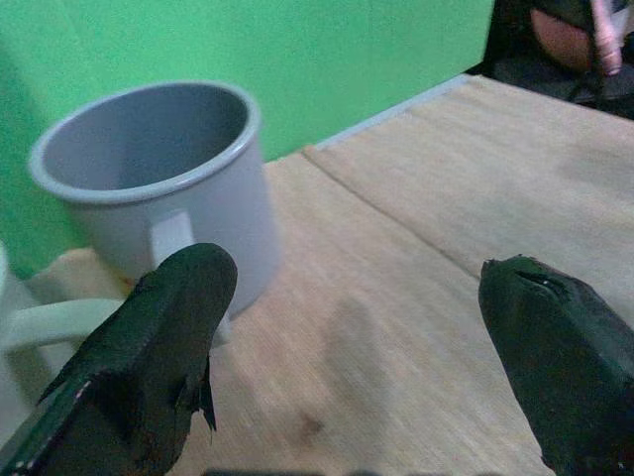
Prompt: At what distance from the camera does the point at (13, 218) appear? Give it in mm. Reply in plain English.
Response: The depth of the point at (13, 218) is 192 millimeters.

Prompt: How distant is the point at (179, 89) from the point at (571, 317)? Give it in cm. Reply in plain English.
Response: A straight line from the point at (571, 317) to the point at (179, 89) would be 17.2 centimeters long.

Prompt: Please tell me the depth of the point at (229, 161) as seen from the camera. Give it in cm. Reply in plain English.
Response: From the lens, the point at (229, 161) is about 14.3 centimeters away.

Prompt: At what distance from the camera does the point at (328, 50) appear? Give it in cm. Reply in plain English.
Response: The point at (328, 50) appears at a camera distance of 26.7 centimeters.

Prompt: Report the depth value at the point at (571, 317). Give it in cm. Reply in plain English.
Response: The point at (571, 317) appears at a camera distance of 7.0 centimeters.

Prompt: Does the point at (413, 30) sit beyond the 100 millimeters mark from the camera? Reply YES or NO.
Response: YES

